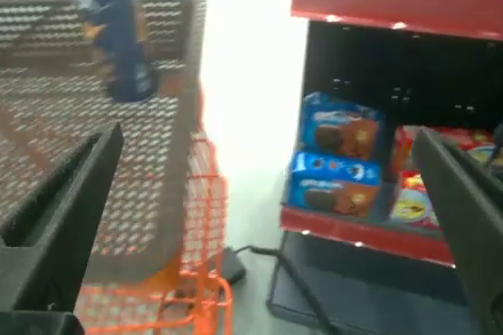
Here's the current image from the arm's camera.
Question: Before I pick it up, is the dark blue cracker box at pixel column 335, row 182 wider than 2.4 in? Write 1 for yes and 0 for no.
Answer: 1

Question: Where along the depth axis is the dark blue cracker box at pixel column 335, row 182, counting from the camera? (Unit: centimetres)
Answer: 56.1 cm

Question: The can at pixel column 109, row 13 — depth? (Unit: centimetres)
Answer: 33.2 cm

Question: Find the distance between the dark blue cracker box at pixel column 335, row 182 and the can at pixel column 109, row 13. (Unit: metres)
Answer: 0.385 m

